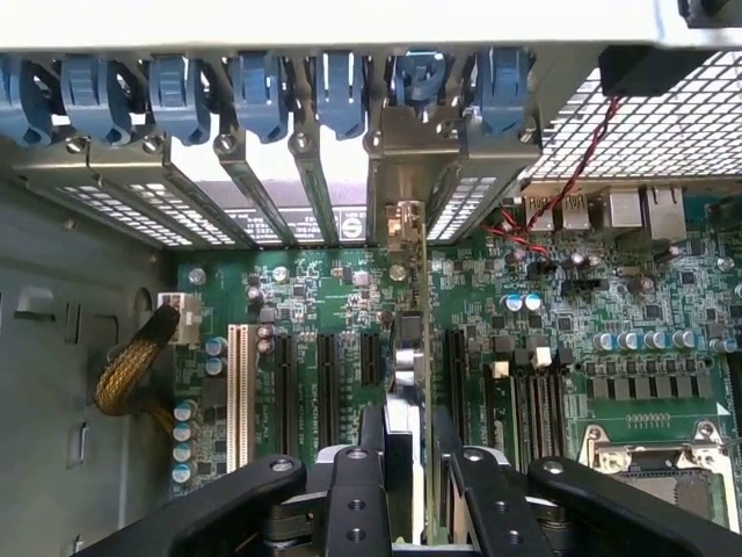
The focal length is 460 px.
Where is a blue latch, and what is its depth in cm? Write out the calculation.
Location: (179, 101)
Opposite edges: (151, 105), (205, 95)
Span in pixels = √((205 - 151)² + (105 - 95)²) = 55 px
True span ≈ 1.3 cm
Depth = focal length × true span / span in pixels = 460 × 1.3 / 55 = 10.9 cm
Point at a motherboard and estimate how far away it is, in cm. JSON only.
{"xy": [591, 353], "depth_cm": 22.5}
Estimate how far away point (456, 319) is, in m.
0.227
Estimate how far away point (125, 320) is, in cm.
19.4
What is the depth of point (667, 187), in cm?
20.6
